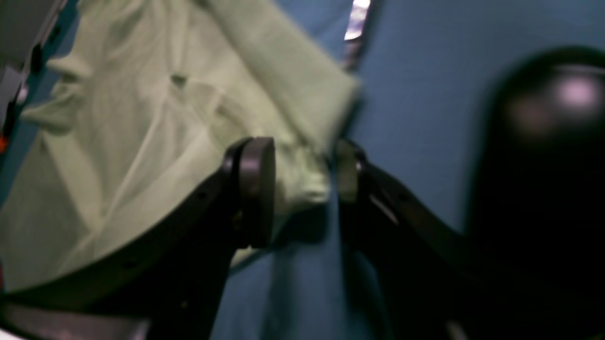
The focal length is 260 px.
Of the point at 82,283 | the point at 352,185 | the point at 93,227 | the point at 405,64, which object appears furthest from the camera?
the point at 93,227

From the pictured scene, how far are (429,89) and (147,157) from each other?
0.204 m

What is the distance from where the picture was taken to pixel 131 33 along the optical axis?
0.886 feet

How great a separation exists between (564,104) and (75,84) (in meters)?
0.441

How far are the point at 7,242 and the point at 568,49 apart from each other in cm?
65.0

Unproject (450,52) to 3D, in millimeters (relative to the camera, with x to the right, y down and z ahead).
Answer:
(73, -59, 128)

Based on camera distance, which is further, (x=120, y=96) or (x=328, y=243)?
(x=120, y=96)

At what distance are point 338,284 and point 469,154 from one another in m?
0.092

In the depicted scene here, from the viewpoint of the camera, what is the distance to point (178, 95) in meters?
0.199

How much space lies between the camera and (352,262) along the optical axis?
5.40 inches

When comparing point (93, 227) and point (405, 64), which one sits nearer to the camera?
point (405, 64)

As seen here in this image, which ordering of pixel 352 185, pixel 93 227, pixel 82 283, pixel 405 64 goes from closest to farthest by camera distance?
pixel 82 283 → pixel 352 185 → pixel 405 64 → pixel 93 227

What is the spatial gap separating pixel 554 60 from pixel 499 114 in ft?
0.089

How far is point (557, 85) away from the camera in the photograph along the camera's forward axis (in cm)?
9.2

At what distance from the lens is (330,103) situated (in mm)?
136

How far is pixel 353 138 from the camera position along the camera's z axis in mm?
146

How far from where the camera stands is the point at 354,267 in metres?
0.136

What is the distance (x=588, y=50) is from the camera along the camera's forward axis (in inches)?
3.92

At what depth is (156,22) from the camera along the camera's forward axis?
252 mm

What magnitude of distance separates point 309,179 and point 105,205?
21.2 cm

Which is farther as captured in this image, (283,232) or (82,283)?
(283,232)

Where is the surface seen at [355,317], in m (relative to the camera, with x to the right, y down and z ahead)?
(0.027, 0.076, 0.133)

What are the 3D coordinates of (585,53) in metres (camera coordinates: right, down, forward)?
(0.109, -0.045, 0.098)
